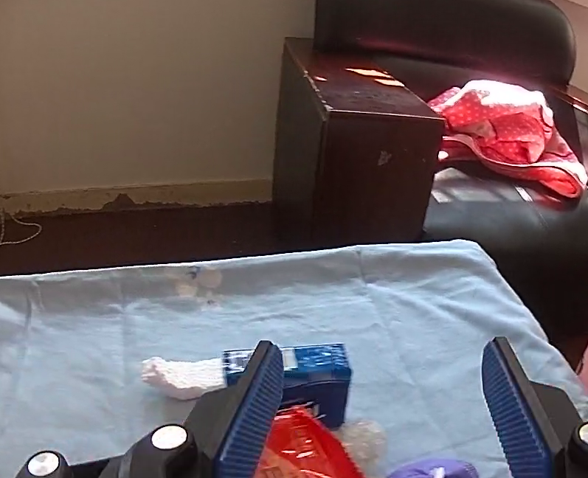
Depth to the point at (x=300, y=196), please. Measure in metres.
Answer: 0.825
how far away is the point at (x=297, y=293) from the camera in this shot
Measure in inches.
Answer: 15.1
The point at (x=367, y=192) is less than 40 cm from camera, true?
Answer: No.
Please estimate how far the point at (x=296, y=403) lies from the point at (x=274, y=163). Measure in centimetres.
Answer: 114.0
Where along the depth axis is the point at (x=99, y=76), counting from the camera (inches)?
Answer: 45.8
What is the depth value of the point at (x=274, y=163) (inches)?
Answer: 53.0
